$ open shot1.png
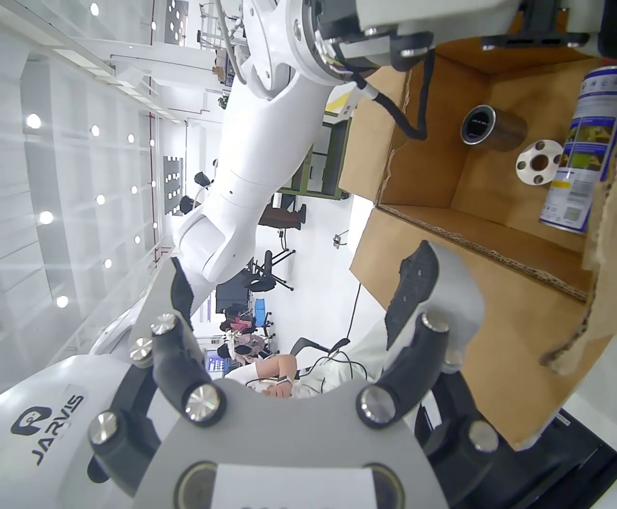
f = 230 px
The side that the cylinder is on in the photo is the right.
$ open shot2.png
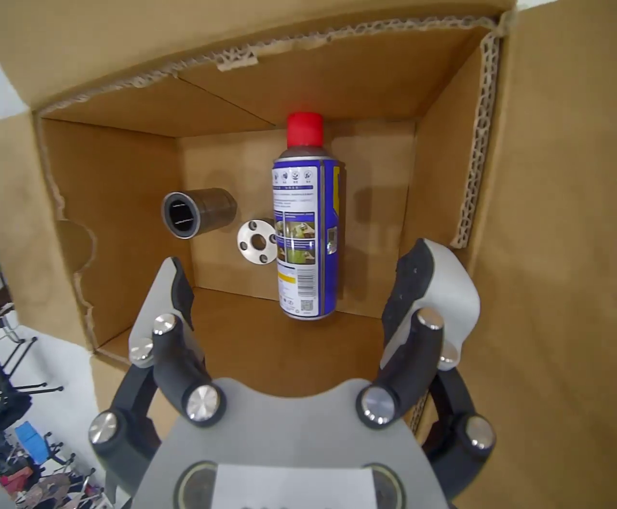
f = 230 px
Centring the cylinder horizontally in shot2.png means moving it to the right.
